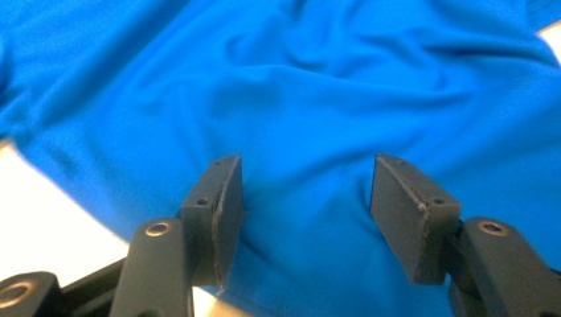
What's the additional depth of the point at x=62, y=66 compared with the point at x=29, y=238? approx. 2.5 centimeters
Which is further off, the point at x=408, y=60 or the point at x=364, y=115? the point at x=408, y=60
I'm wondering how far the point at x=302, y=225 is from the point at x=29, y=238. approx. 11.0 centimeters
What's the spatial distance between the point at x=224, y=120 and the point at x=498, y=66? approx. 13.5 centimeters
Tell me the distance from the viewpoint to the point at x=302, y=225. approx. 9.8 centimeters
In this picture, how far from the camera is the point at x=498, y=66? approx. 13.9 centimeters
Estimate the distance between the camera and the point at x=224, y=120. approx. 12.2 centimeters
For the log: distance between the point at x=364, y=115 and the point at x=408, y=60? approx. 4.7 centimeters
